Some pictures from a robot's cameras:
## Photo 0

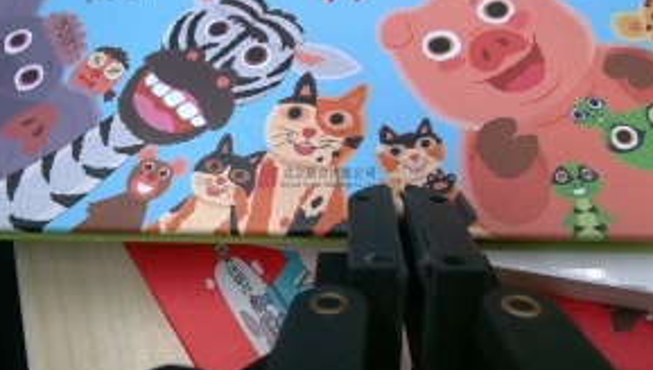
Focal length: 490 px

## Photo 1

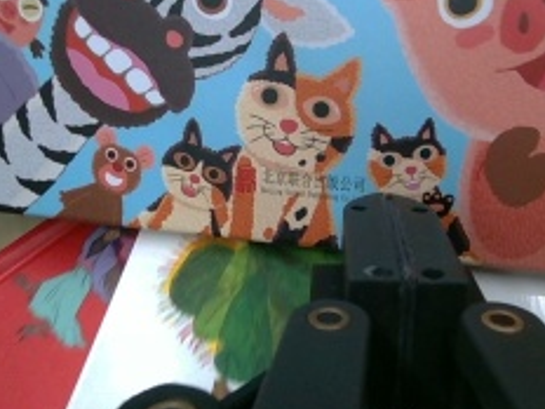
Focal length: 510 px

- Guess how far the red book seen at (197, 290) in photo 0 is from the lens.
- Around 13.2 centimeters
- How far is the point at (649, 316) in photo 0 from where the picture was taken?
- Around 10.7 centimeters
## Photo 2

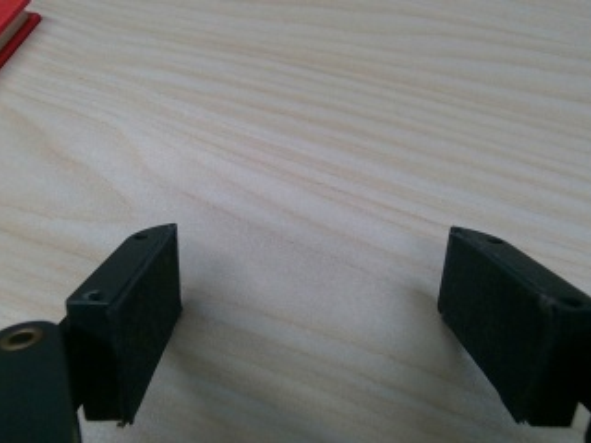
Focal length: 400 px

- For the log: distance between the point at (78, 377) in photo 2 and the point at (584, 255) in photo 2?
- Around 12.9 centimeters
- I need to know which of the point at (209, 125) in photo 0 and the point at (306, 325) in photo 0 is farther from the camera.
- The point at (209, 125) in photo 0
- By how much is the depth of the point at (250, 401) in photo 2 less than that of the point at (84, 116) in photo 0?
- 3.1 centimeters
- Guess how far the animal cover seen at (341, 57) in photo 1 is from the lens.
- Around 9.0 centimeters
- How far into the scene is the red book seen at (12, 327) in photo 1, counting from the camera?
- Around 13.9 centimeters
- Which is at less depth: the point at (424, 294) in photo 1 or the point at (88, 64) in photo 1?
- The point at (424, 294) in photo 1
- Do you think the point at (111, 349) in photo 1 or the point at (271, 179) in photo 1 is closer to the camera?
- The point at (271, 179) in photo 1
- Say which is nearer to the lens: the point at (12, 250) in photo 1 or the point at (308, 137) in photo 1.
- The point at (308, 137) in photo 1
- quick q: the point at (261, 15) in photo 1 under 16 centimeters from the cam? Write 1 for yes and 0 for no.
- 1
